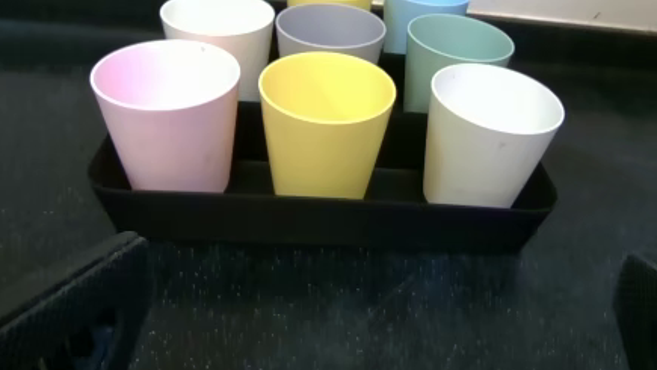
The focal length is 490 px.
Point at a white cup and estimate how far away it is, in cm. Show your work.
Pixel: (494, 107)
Edges: (489, 205), (500, 67)
Apparent size = √((500 - 489)² + (205 - 67)²) = 138 px
Actual size ≈ 9.0 cm
Distance = focal length × actual size / apparent size = 490 × 9.0 / 138 = 32.0 cm
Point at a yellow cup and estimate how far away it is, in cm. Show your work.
Pixel: (326, 89)
Edges: (321, 195), (328, 53)
Apparent size = √((328 - 321)² + (195 - 53)²) = 142 px
Actual size ≈ 8.9 cm
Distance = focal length × actual size / apparent size = 490 × 8.9 / 142 = 30.7 cm
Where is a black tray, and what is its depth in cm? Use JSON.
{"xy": [390, 219], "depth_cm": 27.8}
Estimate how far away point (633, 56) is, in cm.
54.4
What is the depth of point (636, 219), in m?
0.349
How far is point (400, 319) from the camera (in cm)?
25.9
